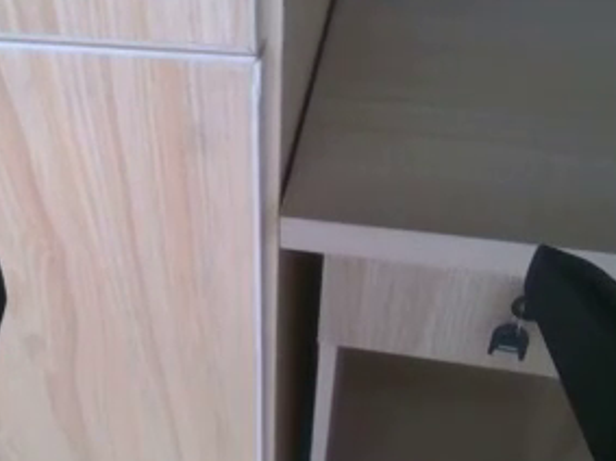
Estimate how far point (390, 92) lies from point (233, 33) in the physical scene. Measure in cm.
20 centimeters.

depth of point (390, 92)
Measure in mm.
543 millimeters.

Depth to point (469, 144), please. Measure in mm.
504 millimeters.

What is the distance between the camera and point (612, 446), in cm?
11 centimeters.

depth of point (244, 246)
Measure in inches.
18 inches.

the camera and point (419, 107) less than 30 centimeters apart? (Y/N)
N.

